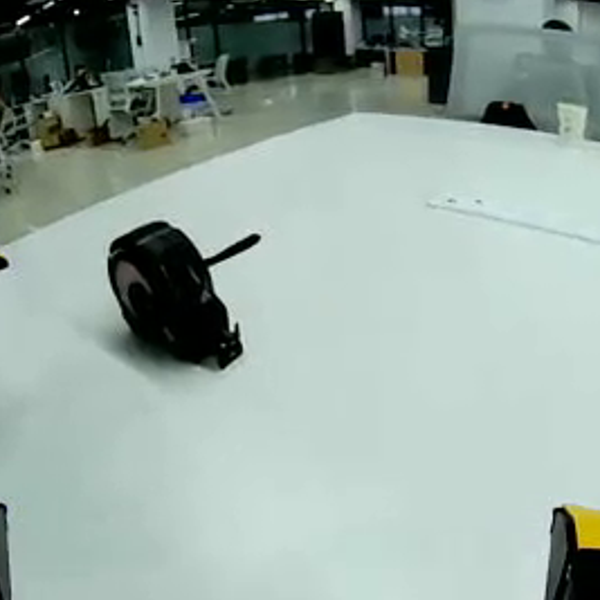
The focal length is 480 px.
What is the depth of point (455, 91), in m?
1.15
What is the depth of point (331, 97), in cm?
494.5
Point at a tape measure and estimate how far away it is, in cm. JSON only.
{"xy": [162, 284], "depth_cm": 29.9}
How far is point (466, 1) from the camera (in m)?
4.32
